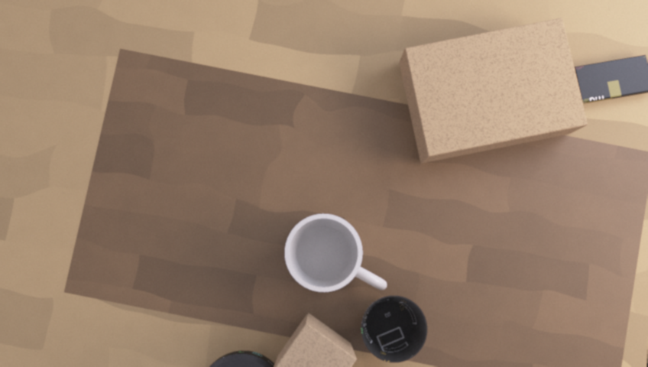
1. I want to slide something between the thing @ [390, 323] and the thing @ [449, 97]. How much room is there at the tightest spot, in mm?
132 millimetres
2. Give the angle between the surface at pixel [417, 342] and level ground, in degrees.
84 degrees
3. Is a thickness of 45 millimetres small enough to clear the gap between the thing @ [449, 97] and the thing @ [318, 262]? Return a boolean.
true
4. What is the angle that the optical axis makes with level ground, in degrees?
84 degrees
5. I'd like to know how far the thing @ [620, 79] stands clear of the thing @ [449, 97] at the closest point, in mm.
15 millimetres
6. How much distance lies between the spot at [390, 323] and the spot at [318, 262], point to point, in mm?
92 millimetres
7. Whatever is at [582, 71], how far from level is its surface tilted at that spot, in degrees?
0 degrees
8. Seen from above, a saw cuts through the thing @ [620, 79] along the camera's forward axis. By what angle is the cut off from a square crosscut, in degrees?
10 degrees
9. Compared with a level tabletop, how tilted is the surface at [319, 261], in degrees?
0 degrees
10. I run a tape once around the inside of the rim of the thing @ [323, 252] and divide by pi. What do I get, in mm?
63 millimetres
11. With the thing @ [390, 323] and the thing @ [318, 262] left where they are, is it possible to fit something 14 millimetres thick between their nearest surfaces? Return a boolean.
false
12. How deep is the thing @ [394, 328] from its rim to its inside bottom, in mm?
49 millimetres
